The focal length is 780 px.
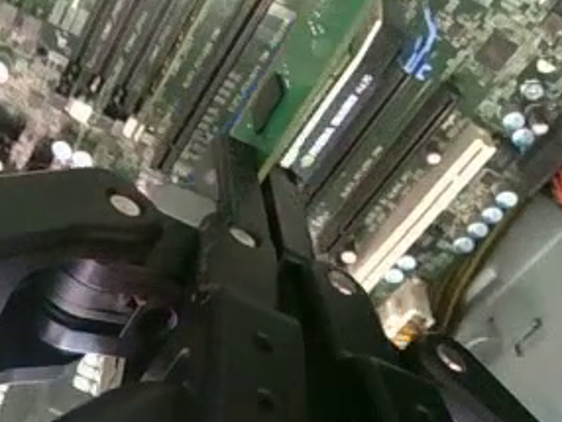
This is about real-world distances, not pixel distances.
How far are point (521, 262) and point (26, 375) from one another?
255 mm

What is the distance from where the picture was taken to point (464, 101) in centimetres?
31.1

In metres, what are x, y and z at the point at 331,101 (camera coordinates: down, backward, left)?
(-0.032, -0.234, -0.014)

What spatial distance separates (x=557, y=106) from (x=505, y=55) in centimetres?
3.1

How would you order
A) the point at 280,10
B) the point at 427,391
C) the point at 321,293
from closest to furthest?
the point at 427,391 → the point at 321,293 → the point at 280,10

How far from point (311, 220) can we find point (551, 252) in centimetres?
9.6

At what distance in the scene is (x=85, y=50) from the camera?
0.297 metres

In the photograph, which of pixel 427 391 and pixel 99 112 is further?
pixel 99 112

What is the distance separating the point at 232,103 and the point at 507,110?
10.6 cm

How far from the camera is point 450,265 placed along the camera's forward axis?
35.4cm

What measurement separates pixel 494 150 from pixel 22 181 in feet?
0.758

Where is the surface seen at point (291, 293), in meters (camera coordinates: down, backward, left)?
(0.014, -0.134, -0.002)

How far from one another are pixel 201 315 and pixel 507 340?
0.773 ft

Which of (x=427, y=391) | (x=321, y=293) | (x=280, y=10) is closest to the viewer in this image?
(x=427, y=391)

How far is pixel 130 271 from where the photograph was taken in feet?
0.383

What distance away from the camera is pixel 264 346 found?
0.318 ft

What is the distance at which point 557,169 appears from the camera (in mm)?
300

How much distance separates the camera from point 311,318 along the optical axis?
0.408 ft

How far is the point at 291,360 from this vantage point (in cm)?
9.6

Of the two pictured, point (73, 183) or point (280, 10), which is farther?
point (280, 10)

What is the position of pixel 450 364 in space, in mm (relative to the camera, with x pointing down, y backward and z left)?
(24, -126, -26)

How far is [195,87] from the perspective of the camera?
30.4 cm
